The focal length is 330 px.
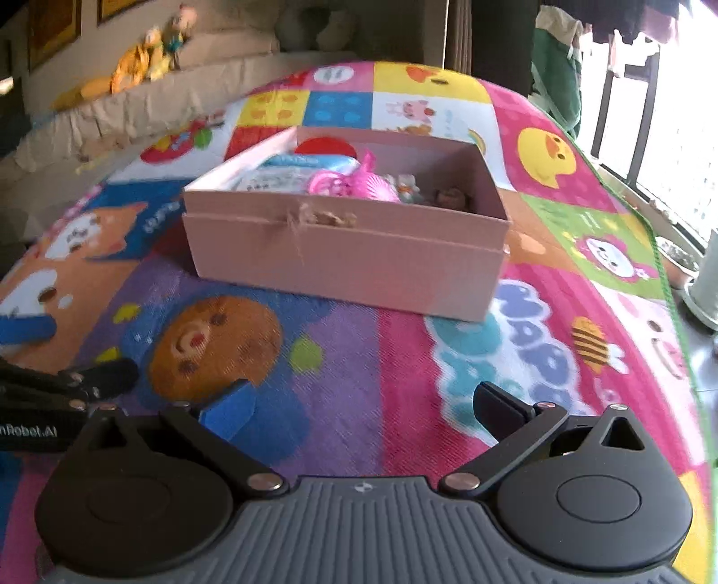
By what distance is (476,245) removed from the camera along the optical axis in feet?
0.533

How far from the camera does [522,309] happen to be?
20.6cm

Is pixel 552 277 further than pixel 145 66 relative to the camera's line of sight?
No

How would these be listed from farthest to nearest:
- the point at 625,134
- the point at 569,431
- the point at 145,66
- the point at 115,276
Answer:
the point at 625,134 → the point at 145,66 → the point at 115,276 → the point at 569,431

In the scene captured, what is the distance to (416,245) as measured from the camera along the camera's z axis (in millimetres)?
169

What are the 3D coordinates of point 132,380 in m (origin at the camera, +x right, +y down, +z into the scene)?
(-0.124, 0.041, 0.145)

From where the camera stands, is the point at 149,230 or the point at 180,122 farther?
the point at 180,122

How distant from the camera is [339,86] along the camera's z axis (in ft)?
1.509

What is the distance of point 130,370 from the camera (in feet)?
0.475

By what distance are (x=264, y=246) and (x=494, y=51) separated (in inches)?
40.28

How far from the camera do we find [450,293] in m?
0.184

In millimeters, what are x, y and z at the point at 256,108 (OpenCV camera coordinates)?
(-163, -298, 428)

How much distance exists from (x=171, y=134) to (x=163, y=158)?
70 mm

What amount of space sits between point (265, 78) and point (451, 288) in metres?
1.213

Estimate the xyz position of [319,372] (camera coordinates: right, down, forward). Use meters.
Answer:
(-0.022, 0.034, 0.166)

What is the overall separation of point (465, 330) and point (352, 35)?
1.283 meters

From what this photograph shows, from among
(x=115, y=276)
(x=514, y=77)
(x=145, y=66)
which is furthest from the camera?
(x=145, y=66)

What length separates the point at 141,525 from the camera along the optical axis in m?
0.037

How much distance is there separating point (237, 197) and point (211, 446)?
14.7cm

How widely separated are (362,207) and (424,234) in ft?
0.112

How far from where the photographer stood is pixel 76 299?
0.198 meters

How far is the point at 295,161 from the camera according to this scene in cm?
23.5

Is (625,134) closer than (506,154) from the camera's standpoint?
No
